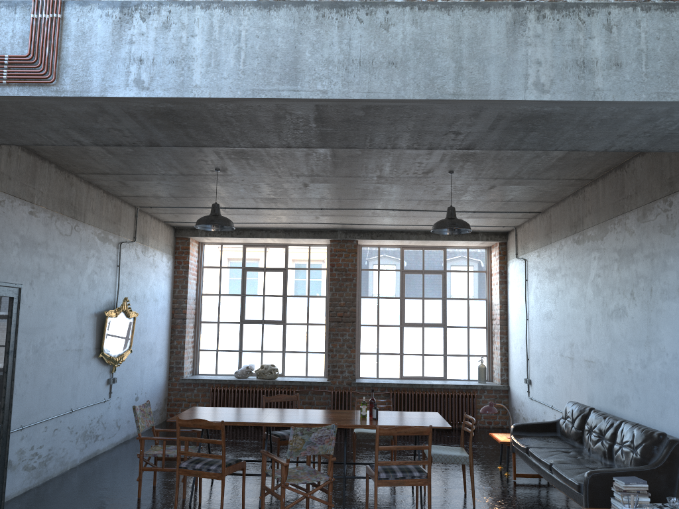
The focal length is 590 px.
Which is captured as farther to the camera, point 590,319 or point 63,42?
point 590,319

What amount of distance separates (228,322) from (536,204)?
6911 millimetres

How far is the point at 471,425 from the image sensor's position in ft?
22.5

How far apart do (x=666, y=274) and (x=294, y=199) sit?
5276 millimetres

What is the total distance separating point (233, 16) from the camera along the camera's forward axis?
3881mm

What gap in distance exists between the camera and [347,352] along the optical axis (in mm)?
11850

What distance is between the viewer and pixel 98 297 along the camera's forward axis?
858cm

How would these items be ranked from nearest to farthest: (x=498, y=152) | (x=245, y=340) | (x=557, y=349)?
(x=498, y=152) < (x=557, y=349) < (x=245, y=340)

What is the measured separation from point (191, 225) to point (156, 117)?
25.8ft

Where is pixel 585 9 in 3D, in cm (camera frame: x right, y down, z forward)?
(160, -159, 382)

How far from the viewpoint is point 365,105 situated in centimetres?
390

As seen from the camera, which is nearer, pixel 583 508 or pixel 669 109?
pixel 669 109

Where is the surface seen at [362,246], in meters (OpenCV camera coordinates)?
(0.50, -0.18, 12.85)

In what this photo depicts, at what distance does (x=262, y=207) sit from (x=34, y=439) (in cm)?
478

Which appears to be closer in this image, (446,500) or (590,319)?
(446,500)

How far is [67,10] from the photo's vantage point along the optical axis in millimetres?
3917

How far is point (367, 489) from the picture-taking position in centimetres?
615

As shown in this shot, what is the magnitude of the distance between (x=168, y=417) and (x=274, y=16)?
976 centimetres

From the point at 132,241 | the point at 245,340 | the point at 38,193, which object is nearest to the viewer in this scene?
the point at 38,193

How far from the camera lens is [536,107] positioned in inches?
152

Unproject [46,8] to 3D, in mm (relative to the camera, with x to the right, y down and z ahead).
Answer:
(-1946, -1629, 3899)

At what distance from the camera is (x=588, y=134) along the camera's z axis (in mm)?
4412

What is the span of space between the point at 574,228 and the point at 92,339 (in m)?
7.02
